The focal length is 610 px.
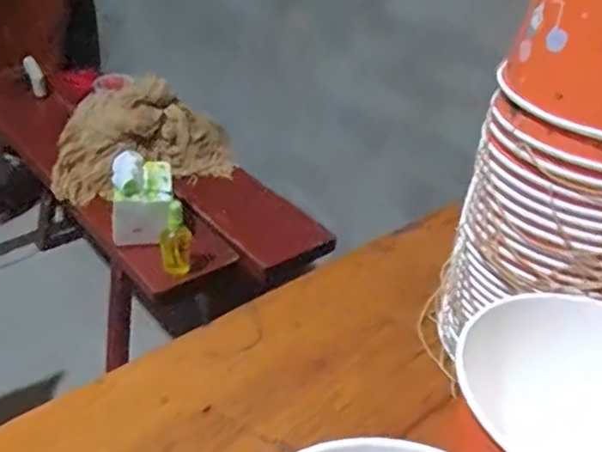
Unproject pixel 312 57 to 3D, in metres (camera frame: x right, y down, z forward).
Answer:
(0.023, -0.348, 1.253)

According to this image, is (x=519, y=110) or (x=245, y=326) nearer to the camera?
(x=519, y=110)

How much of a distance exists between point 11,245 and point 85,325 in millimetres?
330

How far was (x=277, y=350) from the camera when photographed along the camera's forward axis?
551 millimetres

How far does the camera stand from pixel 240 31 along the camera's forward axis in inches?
49.57

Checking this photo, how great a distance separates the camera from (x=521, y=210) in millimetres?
438

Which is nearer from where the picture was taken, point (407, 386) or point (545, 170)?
point (545, 170)

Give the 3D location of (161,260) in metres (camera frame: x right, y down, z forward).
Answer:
(-0.221, 0.055, 0.959)

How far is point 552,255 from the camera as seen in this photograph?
43.4 centimetres

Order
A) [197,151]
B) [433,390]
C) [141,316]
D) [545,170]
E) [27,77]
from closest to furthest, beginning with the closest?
[545,170]
[433,390]
[141,316]
[197,151]
[27,77]

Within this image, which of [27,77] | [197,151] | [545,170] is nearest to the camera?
[545,170]

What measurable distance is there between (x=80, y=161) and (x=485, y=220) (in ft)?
2.805

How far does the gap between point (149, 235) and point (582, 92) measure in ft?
2.513

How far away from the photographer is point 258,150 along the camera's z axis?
1435 mm

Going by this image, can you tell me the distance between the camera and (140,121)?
1152mm

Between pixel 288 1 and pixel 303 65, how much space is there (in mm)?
134

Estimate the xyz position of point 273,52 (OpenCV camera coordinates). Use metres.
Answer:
(-0.057, -0.362, 1.270)

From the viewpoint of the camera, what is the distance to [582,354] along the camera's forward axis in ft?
1.397

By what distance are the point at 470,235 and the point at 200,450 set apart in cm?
27.1

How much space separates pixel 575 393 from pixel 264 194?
33.34 inches

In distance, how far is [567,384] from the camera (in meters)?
0.435

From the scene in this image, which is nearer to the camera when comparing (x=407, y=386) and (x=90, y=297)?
(x=407, y=386)

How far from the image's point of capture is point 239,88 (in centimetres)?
135.7
